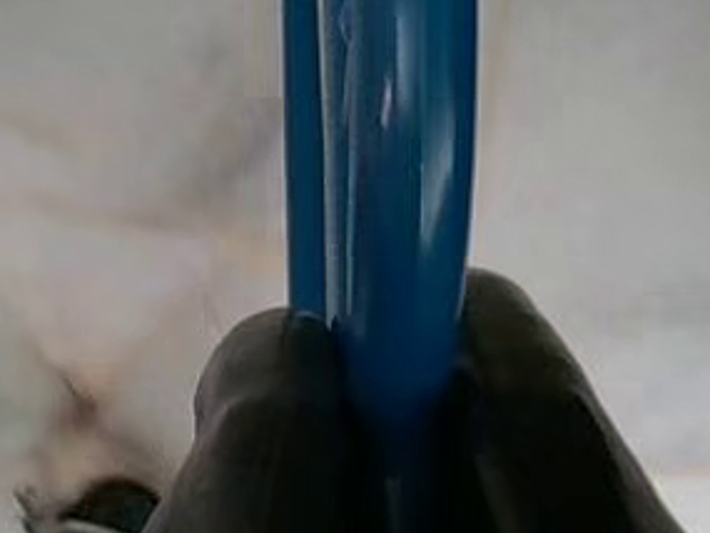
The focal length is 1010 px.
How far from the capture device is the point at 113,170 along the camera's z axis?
62.3 cm

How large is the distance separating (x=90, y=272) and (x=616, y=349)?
1.120 feet

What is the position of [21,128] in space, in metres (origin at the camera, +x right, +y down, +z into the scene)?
(-0.206, -0.085, 0.615)

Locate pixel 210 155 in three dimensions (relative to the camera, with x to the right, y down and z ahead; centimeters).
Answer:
(-9.1, -6.9, 63.4)

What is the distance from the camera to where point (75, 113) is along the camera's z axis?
0.620 metres

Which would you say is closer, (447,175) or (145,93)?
(447,175)

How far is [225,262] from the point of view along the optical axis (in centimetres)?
63.4

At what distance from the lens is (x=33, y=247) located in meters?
0.614

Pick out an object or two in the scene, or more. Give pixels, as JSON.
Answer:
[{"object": "blue plastic hanger", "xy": [382, 56]}]

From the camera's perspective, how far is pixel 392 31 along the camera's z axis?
0.235 ft

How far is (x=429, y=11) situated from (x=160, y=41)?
585mm

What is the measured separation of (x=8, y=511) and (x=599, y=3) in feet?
1.615

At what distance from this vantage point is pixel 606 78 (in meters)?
0.677

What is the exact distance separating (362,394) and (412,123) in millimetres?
19

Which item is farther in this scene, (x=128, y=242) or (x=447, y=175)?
(x=128, y=242)

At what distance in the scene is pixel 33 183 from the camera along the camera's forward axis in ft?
2.018

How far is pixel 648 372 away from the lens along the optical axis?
2.228 feet
